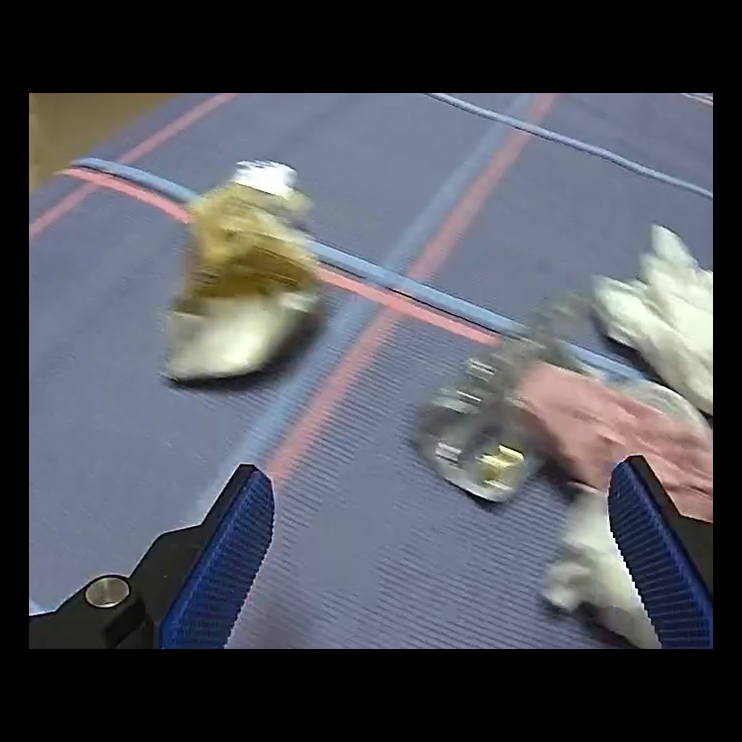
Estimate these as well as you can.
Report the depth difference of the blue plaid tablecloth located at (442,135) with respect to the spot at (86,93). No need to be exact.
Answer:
-1511 mm.
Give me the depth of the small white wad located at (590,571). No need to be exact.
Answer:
150 mm.
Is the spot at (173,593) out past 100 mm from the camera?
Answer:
No.
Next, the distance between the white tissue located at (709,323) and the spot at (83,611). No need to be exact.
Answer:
211 mm.
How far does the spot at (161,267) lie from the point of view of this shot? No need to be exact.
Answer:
230 mm.
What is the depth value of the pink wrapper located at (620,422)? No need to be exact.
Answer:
163 mm.
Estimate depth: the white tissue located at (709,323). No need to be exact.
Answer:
197 mm.
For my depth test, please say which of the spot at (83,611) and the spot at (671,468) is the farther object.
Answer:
The spot at (671,468).
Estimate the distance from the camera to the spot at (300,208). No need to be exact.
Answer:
259 mm.
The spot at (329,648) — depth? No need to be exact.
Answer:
149 mm.
